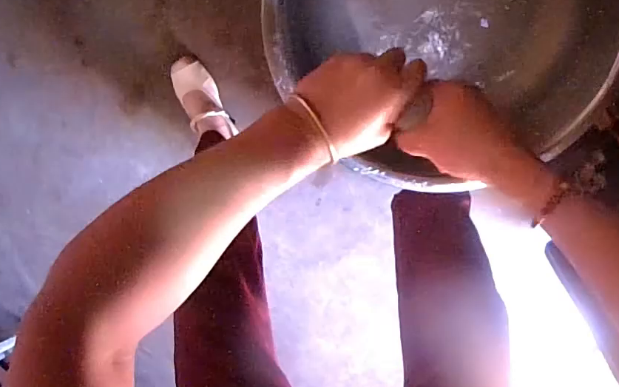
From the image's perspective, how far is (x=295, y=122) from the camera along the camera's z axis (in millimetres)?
319

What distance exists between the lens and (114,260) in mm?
247

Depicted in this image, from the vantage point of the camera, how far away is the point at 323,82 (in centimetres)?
33.5

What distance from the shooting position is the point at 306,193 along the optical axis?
1098 mm

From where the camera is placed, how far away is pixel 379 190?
107.5 cm

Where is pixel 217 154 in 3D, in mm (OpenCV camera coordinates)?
(-60, -23, 289)

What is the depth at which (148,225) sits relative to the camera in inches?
10.39

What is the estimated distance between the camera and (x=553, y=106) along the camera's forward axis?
0.438 meters

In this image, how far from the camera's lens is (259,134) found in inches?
11.93

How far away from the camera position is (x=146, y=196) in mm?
265
